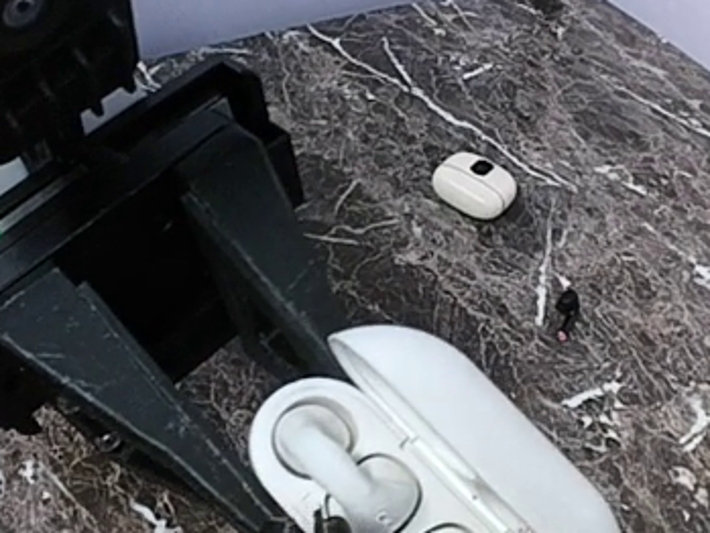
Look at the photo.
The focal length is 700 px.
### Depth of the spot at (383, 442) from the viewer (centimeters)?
About 11.4 cm.

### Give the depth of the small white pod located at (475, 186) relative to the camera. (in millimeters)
About 442 mm.

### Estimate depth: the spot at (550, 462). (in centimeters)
About 10.0 cm.

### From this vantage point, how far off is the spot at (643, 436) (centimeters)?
About 35.2 cm.

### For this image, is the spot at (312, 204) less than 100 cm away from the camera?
Yes.

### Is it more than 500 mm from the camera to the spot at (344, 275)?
No.

